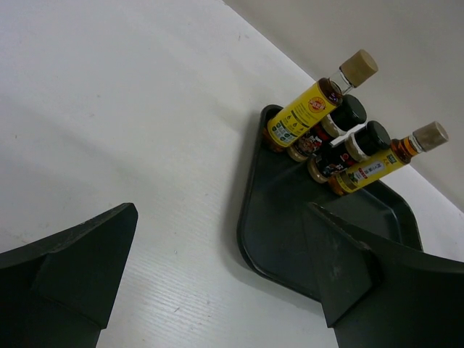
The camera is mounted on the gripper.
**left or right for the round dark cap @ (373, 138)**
right

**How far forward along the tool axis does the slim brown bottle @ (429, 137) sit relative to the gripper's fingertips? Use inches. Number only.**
6.2

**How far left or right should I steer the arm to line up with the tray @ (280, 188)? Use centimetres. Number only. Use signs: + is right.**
7.3

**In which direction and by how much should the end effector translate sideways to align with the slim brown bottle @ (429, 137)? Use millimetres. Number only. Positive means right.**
237

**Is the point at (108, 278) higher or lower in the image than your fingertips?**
Lower

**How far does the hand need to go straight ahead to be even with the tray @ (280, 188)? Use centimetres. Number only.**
13.5

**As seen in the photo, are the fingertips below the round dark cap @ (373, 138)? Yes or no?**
Yes

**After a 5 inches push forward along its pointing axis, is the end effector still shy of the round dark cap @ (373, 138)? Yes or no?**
Yes

